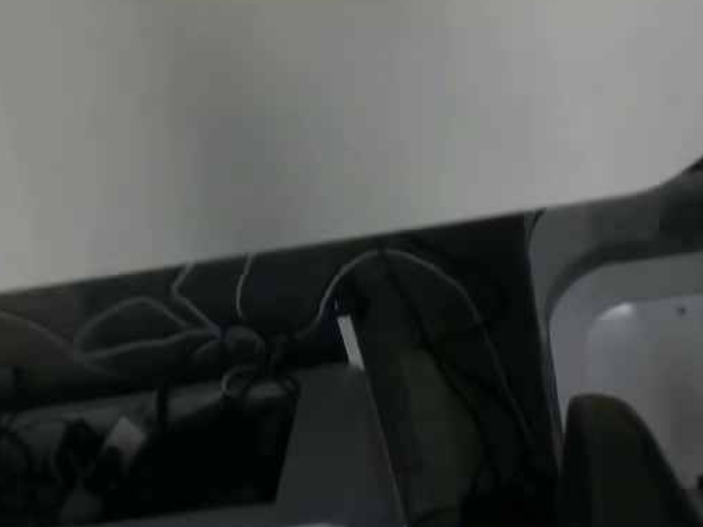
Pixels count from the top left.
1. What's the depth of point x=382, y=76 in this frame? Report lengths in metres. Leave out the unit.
0.403
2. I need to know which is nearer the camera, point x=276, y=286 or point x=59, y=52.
point x=59, y=52
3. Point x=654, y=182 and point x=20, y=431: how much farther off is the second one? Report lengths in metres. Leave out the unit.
1.068
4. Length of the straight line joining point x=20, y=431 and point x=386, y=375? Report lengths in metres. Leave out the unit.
0.630
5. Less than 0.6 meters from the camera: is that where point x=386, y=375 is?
Nope
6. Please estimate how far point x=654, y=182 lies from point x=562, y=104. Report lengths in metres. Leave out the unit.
0.059
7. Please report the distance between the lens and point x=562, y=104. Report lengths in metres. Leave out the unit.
0.402
